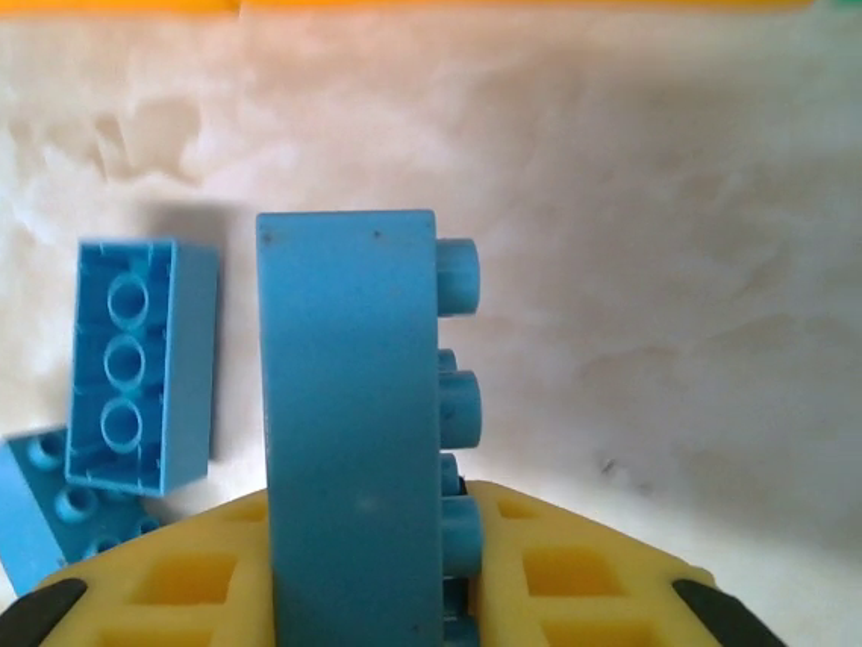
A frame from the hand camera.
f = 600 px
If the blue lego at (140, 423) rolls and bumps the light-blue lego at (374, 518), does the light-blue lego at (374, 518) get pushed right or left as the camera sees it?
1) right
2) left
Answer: 1
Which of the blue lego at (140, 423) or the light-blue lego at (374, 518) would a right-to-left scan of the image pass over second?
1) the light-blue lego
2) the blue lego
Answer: 2
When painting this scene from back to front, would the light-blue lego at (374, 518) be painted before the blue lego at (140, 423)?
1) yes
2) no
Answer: 2
